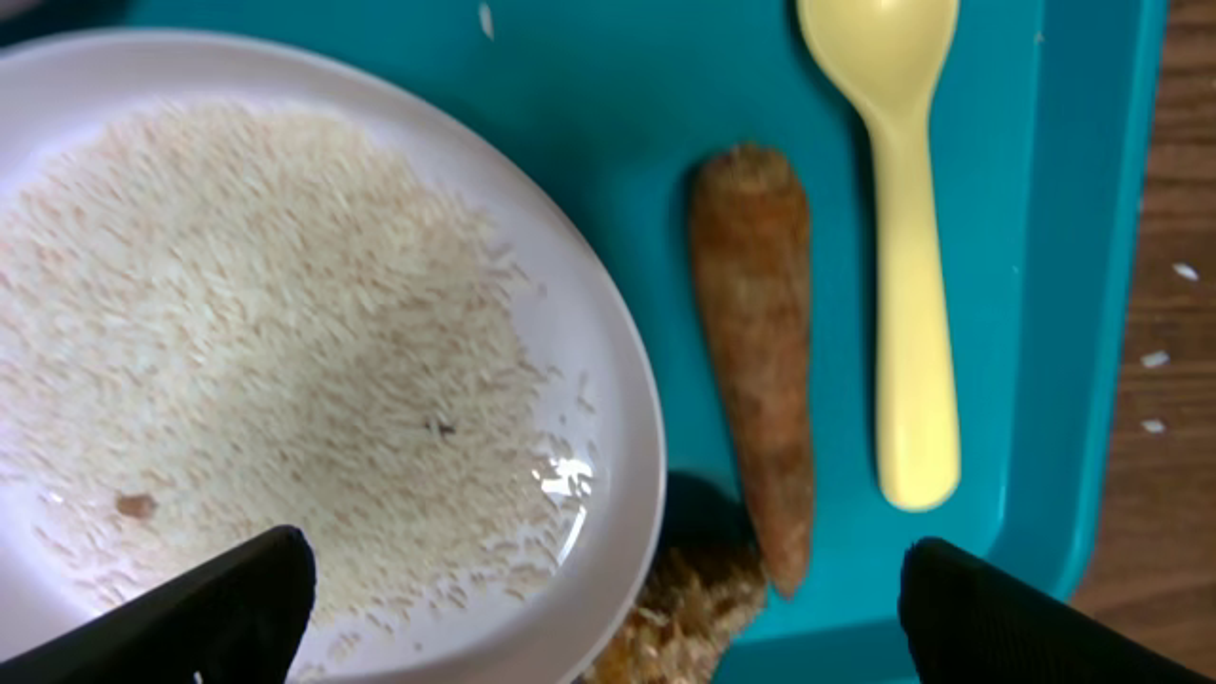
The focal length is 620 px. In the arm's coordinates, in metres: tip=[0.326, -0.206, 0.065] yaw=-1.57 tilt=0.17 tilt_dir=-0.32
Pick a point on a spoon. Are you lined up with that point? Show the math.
Spoon: at (880, 40)
Going straight down, the gripper lands at: (592, 411)
Gap right in the image ≈ 0.059 m
Gap up in the image ≈ 0.084 m
Image right, in the arm's axes = (cos(yaw), sin(yaw)) = (cos(-1.57), sin(-1.57)) = (0.001, -1.000)
Image up, in the arm's axes = (-sin(yaw), cos(yaw)) = (1.000, 0.001)
Move = gap right × image right + gap up × image up = 0.059 × (0.001, -1.000) + 0.084 × (1.000, 0.001) = (0.084, -0.059) m
Target = tip + move = (0.326, -0.206) + (0.084, -0.059) = (0.410, -0.265) m
Length of the move = √(0.084² + (-0.059)²) = 0.103 m
Lined up (within 0.02 m)? 0.103 ≥ 0.02, so no
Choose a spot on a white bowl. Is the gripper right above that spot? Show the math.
White bowl: at (82, 76)
Going straight down, the gripper lands at: (592, 411)
Gap right in the image ≈ -0.102 m
Gap up in the image ≈ 0.073 m
Image right, in the arm's axes = (cos(yaw), sin(yaw)) = (cos(-1.57), sin(-1.57)) = (0.001, -1.000)
Image up, in the arm's axes = (-sin(yaw), cos(yaw)) = (1.000, 0.001)
Move = gap right × image right + gap up × image up = -0.102 × (0.001, -1.000) + 0.073 × (1.000, 0.001) = (0.073, 0.102) m
Target = tip + move = (0.326, -0.206) + (0.073, 0.102) = (0.399, -0.104) m
Length of the move = √(0.073² + 0.102²) = 0.125 m
Lined up (within 0.02 m)? 0.125 ≥ 0.02, so no
